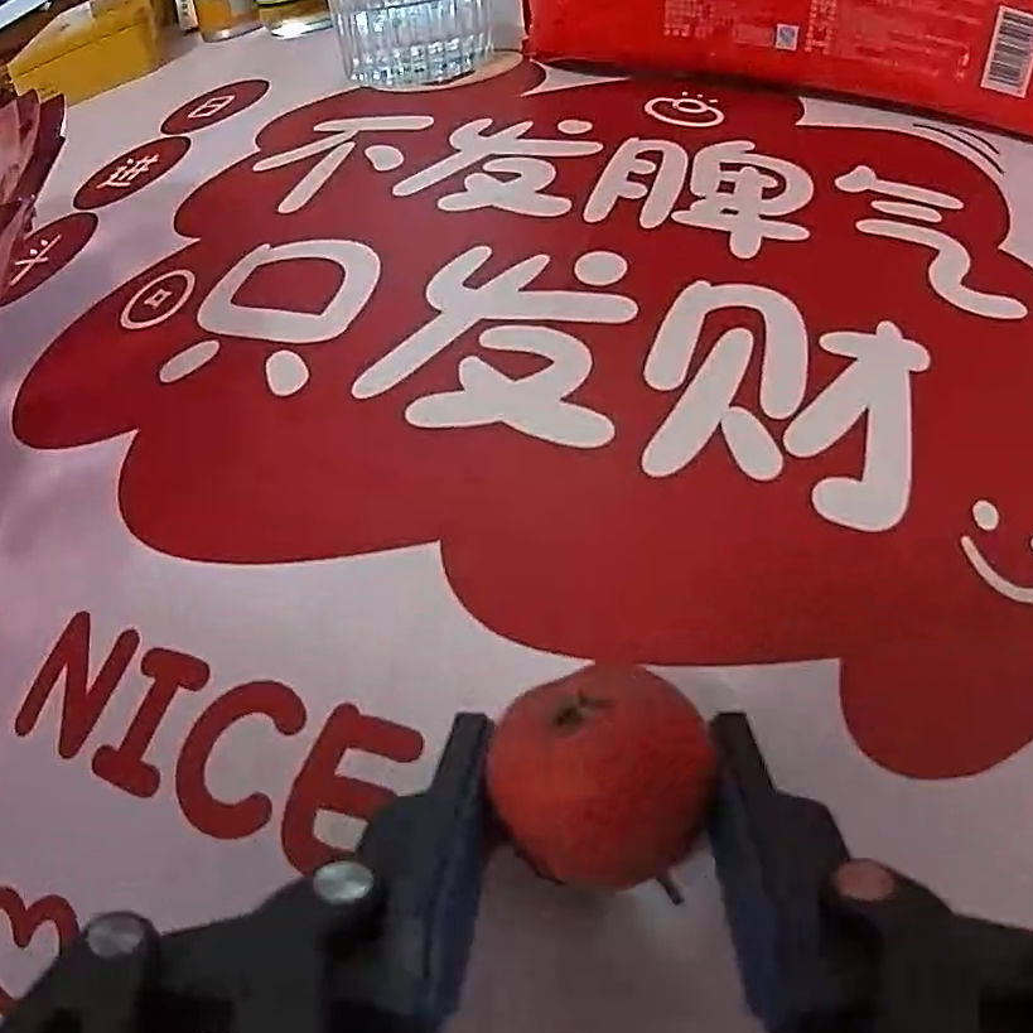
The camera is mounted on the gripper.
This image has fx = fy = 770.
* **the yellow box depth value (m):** 0.338
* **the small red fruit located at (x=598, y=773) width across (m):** 0.030
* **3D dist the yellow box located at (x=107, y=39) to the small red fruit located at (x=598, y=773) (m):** 0.523
